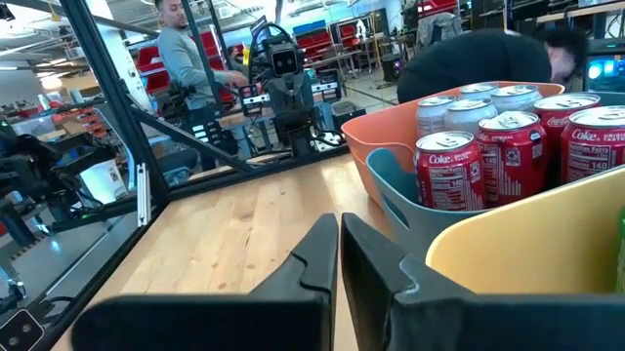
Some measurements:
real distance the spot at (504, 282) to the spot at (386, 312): 7.5 inches
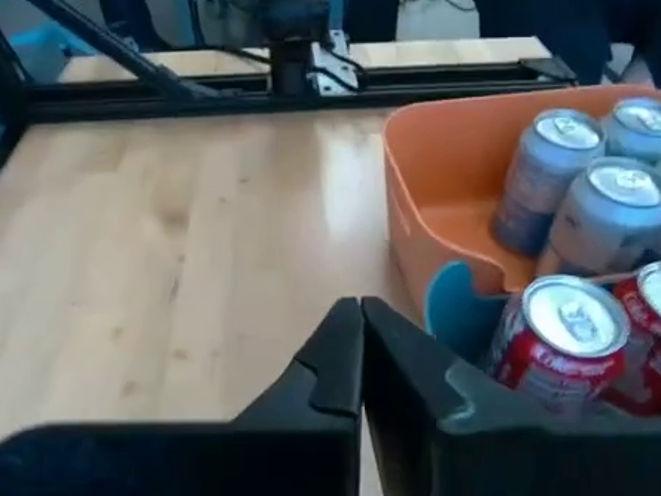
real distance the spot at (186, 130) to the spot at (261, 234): 8.7 inches
